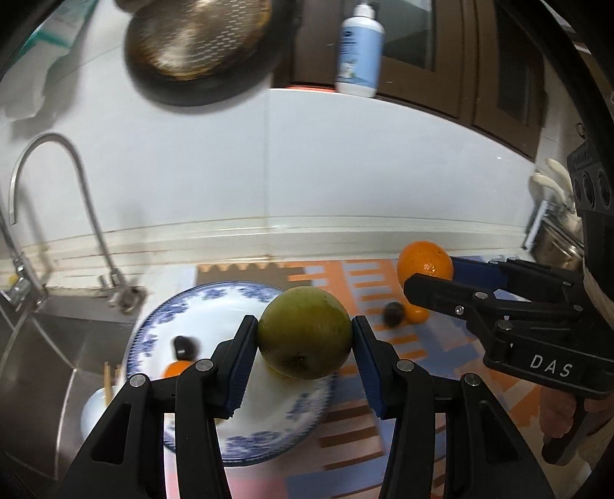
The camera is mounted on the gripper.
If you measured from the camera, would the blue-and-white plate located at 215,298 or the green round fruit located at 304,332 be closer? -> The green round fruit.
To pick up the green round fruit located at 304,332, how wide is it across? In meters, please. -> 0.047 m.
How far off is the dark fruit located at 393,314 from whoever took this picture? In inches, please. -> 9.9 in.
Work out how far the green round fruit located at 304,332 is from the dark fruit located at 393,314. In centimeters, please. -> 18.7 cm.
